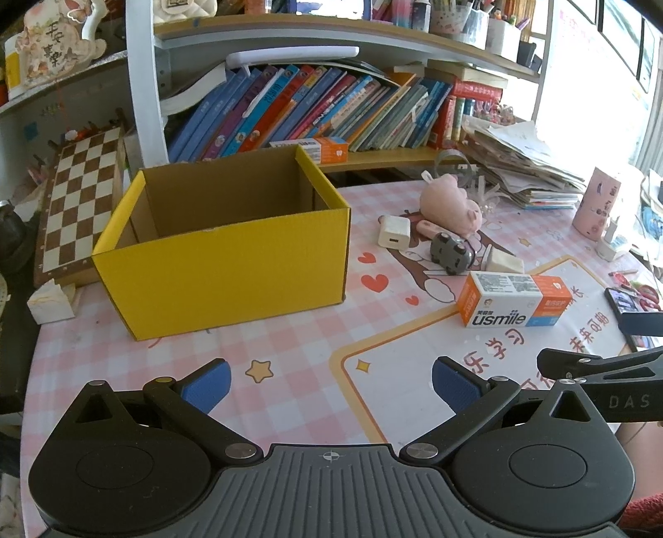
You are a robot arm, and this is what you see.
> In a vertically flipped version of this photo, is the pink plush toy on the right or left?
right
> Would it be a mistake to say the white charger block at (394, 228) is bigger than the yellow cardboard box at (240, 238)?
yes
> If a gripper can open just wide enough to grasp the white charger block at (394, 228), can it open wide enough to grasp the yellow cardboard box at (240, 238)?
no
